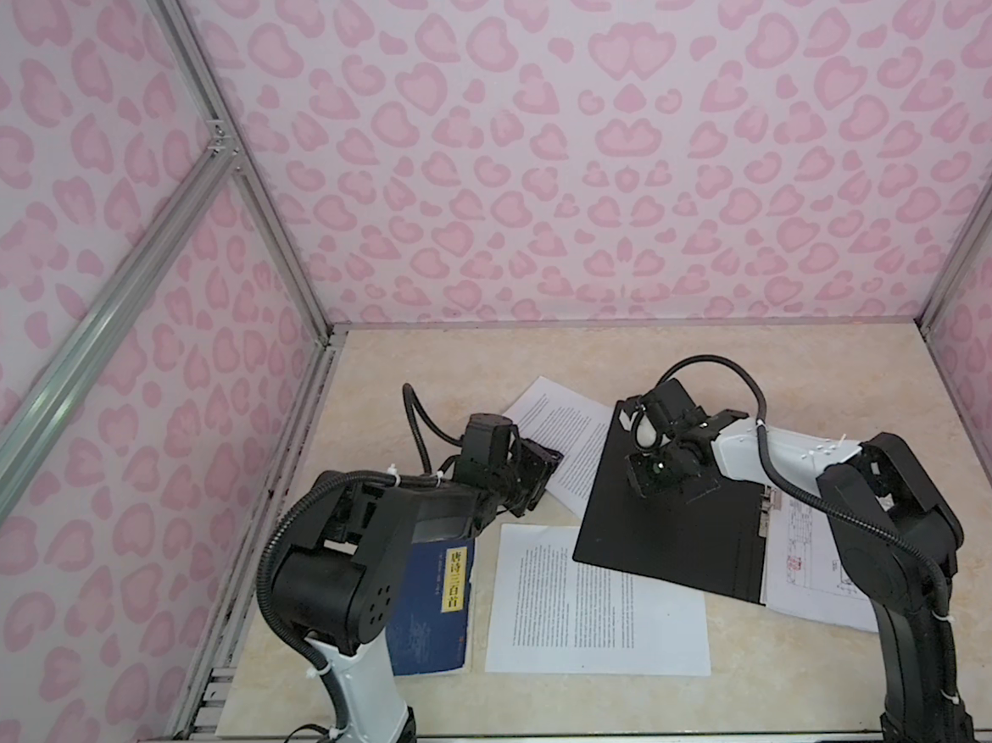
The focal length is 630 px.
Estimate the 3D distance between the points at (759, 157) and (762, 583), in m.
0.653
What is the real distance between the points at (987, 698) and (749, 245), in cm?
75.7
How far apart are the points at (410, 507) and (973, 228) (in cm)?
103.5
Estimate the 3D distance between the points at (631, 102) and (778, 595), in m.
0.743
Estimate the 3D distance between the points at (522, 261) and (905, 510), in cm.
79.1
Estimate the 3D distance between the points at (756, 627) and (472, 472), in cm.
44.1
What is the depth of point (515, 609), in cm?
88.0
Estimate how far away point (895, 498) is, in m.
0.604
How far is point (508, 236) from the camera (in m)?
1.116
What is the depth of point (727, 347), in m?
1.196
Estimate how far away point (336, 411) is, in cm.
113.0
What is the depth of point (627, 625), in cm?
86.6
